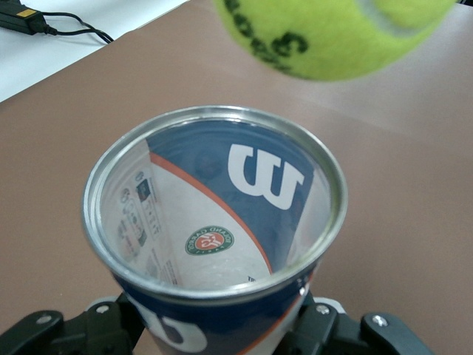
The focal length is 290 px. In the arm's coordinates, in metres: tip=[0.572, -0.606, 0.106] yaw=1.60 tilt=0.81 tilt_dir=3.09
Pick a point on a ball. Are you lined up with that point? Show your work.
Ball: pixel (333, 33)
Going straight down, the gripper lands at: (217, 334)
Gap right in the image ≈ 0.037 m
Gap up in the image ≈ 0.048 m
Image right, in the arm's axes = (cos(yaw), sin(yaw)) = (cos(1.60), sin(1.60)) = (-0.029, 1.000)
Image up, in the arm's axes = (-sin(yaw), cos(yaw)) = (-1.000, -0.029)
Move = gap right × image right + gap up × image up = 0.037 × (-0.029, 1.000) + 0.048 × (-1.000, -0.029) = (-0.049, 0.036) m
New position = tip + move = (0.572, -0.606) + (-0.049, 0.036) = (0.523, -0.570) m
Length of the move = √((-0.049)² + 0.036²) = 0.061 m
Lined up (within 0.02 m)? 0.061 ≥ 0.02, so no
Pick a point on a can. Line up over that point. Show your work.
Can: pixel (215, 221)
Going straight down, the gripper lands at: (217, 334)
Gap right in the image ≈ -0.004 m
Gap up in the image ≈ 0.030 m
Image right, in the arm's axes = (cos(yaw), sin(yaw)) = (cos(1.60), sin(1.60)) = (-0.029, 1.000)
Image up, in the arm's axes = (-sin(yaw), cos(yaw)) = (-1.000, -0.029)
Move = gap right × image right + gap up × image up = -0.004 × (-0.029, 1.000) + 0.030 × (-1.000, -0.029) = (-0.030, -0.005) m
New position = tip + move = (0.572, -0.606) + (-0.030, -0.005) = (0.542, -0.611) m
Length of the move = √((-0.030)² + (-0.005)²) = 0.030 m
Lined up to begin with (within 0.02 m)? 0.030 ≥ 0.02, so no
